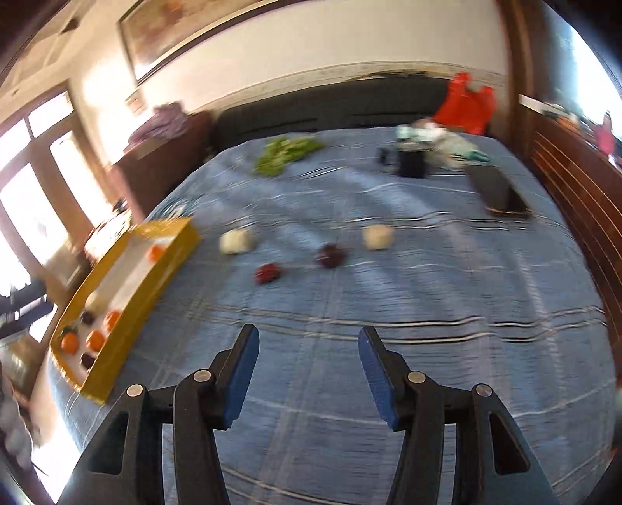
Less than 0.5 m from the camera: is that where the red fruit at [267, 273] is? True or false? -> True
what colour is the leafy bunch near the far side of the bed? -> It's green.
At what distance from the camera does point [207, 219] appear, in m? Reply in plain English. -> Roughly 0.403 m.
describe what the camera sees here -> A two-jawed black gripper view over a bed with a striped cover, with small round fruit-like items, a leafy bunch, a shallow tray, a dark phone-like slab and some bags on it.
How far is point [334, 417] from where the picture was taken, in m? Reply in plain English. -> Roughly 0.152 m from the viewpoint.
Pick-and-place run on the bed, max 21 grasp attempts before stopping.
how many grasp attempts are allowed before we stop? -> The limit is 21 grasp attempts.
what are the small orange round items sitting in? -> They're in the shallow yellow-edged tray on the left side of the bed.
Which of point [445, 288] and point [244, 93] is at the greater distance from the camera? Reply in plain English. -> It's point [244, 93].
